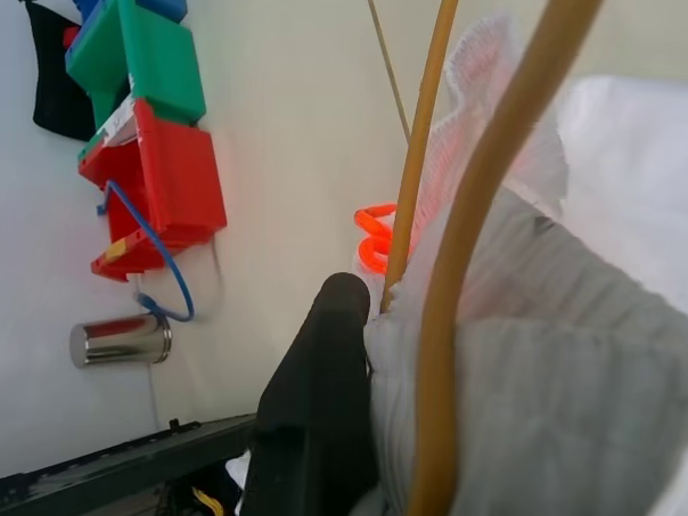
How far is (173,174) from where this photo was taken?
410 mm

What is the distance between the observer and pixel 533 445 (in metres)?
0.069

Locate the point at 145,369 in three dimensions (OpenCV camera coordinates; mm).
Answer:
(-235, 132, 532)

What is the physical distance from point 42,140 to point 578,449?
2.032 ft

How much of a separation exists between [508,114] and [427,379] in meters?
0.053

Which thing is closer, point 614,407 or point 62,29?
point 614,407

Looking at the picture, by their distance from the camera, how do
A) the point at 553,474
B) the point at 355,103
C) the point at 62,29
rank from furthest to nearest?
the point at 62,29 → the point at 355,103 → the point at 553,474

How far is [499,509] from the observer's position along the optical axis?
0.065 meters

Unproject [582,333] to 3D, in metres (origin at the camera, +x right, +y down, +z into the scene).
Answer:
(0.043, 0.014, 0.081)

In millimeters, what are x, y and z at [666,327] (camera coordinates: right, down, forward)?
(60, 13, 83)

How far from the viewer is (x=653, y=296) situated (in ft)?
0.304

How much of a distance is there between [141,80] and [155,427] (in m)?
0.377

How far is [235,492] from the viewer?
0.383 meters

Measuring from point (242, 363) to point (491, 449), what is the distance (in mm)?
377

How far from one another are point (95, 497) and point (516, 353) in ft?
0.830

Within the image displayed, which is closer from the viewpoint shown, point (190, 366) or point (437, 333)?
point (437, 333)

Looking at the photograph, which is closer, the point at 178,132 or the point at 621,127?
the point at 621,127

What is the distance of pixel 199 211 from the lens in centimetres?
42.2

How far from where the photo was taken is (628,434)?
69mm

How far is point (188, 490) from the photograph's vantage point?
1.320 feet

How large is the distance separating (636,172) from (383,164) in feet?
0.504

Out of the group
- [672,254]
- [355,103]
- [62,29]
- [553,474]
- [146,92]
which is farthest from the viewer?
[62,29]

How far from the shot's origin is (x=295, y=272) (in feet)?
1.213
